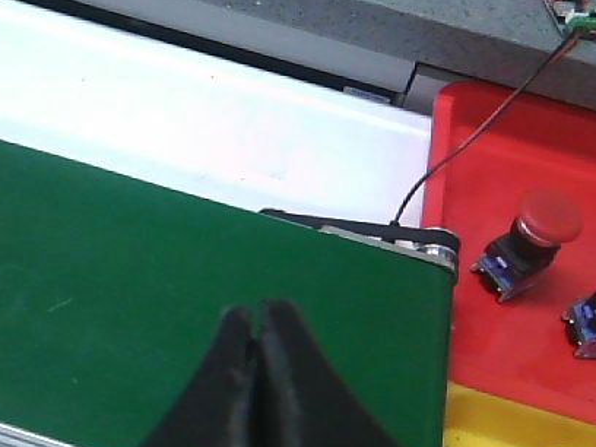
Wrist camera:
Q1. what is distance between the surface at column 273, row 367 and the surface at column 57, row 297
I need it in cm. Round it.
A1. 28 centimeters

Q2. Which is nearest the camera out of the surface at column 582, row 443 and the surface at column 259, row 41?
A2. the surface at column 582, row 443

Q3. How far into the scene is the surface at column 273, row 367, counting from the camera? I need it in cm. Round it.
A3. 9 centimeters

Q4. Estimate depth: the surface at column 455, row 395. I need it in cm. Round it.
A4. 41 centimeters

